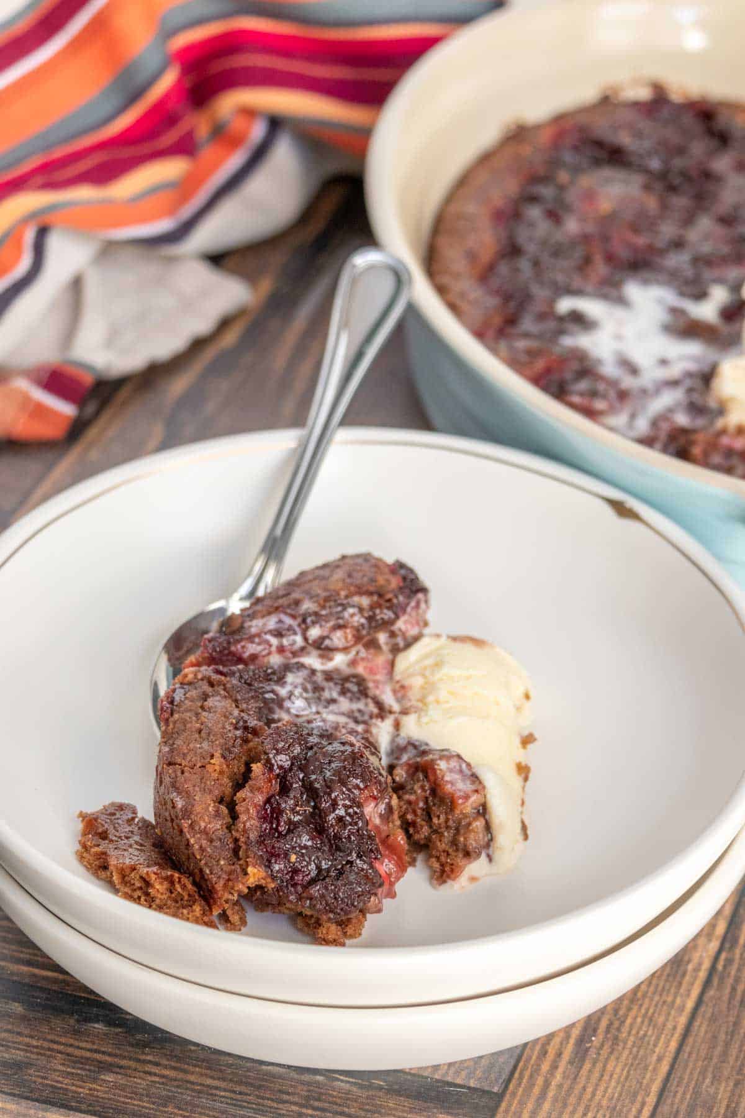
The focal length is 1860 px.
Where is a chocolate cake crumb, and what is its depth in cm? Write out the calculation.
Pixel: (440, 807)
Opposite edges: (413, 741), (465, 868)
Apparent size = √((465 - 413)² + (868 - 741)²) = 137 px
True size ≈ 3.2 cm
Depth = focal length × true size / apparent size = 1860 × 3.2 / 137 = 43.4 cm
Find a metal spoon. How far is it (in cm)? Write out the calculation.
Pixel: (315, 440)
Opposite edges: (158, 725), (395, 258)
Apparent size = √((395 - 158)² + (725 - 258)²) = 524 px
True size ≈ 15.0 cm
Depth = focal length × true size / apparent size = 1860 × 15.0 / 524 = 53.2 cm
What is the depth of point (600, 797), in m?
0.46
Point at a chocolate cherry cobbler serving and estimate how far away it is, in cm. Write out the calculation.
Pixel: (323, 759)
Opposite edges: (99, 877), (514, 662)
Apparent size = √((514 - 99)² + (877 - 662)²) = 467 px
True size ≈ 11.0 cm
Depth = focal length × true size / apparent size = 1860 × 11.0 / 467 = 43.8 cm
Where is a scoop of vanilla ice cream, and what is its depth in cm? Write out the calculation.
Pixel: (472, 726)
Opposite edges: (440, 636), (518, 855)
Apparent size = √((518 - 440)² + (855 - 636)²) = 232 px
True size ≈ 5.8 cm
Depth = focal length × true size / apparent size = 1860 × 5.8 / 232 = 46.5 cm
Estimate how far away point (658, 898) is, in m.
0.41
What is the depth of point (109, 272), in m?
0.67
